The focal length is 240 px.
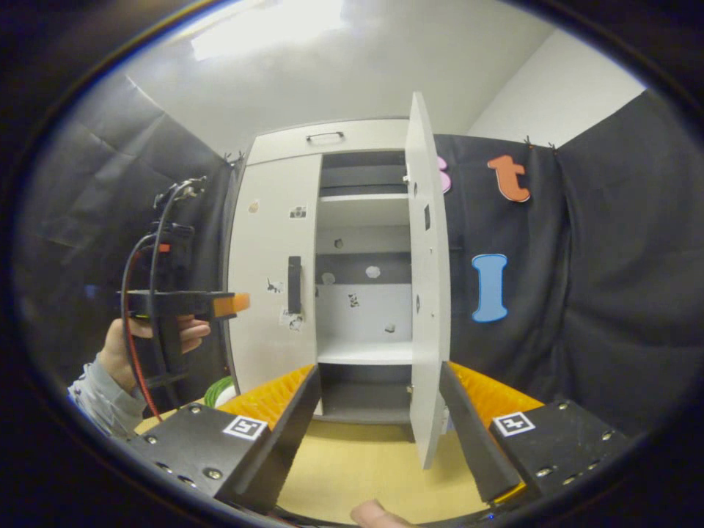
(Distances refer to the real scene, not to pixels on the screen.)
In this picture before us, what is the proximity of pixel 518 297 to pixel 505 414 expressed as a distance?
88.2 centimetres

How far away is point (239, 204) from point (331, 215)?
11.01 inches

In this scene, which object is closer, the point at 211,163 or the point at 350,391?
the point at 350,391

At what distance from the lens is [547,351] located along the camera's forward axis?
0.66 metres

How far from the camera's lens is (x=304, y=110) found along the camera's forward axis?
1639 millimetres

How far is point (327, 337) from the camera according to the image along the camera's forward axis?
2.549 ft

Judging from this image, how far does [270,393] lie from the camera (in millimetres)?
105

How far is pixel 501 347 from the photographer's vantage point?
0.74 meters

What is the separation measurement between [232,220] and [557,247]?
1.13 meters

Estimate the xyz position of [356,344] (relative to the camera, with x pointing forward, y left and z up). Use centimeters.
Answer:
(67.5, -0.8, -27.7)

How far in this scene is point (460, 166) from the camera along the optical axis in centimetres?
84.7

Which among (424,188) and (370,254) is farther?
(370,254)

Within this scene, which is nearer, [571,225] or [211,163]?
[571,225]

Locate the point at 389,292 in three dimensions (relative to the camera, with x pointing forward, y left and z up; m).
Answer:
(0.774, -0.124, -0.111)

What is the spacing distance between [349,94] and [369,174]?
1483mm

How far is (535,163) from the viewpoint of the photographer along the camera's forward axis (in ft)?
2.34

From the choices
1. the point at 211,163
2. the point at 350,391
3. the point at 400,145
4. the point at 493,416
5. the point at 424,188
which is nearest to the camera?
the point at 493,416

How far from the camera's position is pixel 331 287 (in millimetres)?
817

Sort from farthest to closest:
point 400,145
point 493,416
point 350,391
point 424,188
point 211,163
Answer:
1. point 211,163
2. point 350,391
3. point 400,145
4. point 424,188
5. point 493,416

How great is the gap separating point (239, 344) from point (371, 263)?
1.676 feet

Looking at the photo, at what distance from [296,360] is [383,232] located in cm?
54.0

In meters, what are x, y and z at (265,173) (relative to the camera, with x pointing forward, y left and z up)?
(0.541, 0.232, 0.266)

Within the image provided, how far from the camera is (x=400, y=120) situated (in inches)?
22.22
